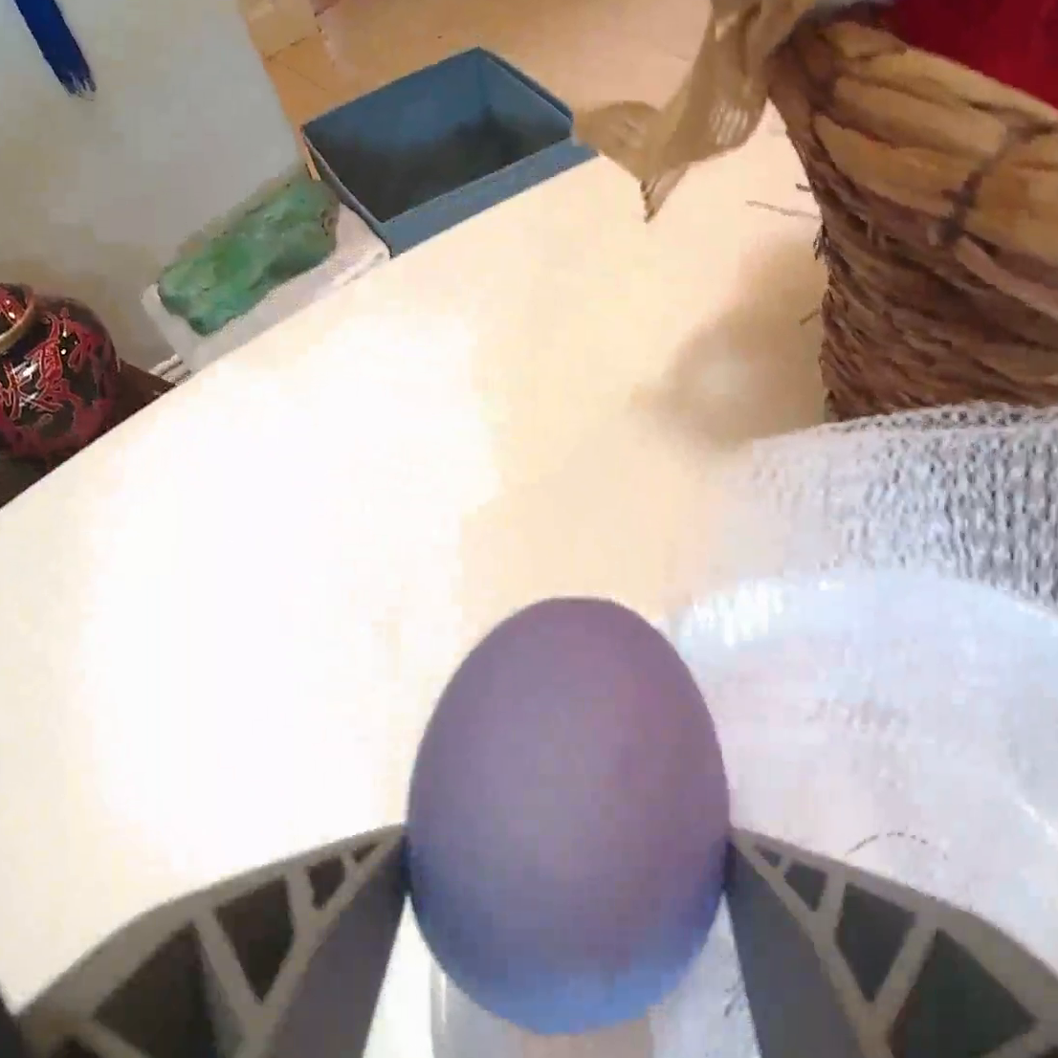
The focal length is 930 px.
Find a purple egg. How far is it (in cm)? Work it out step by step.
Pixel: (564, 791)
Edge pixels: (567, 599), (567, 1032)
Size in the image = 1032 - 599 = 433 px
Real size: about 5.8 cm
Depth = focal length * real size / size in the image = 930 * 5.8 / 433 = 12.5 cm
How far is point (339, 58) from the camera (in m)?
2.29
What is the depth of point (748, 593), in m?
0.17
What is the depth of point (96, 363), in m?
1.06
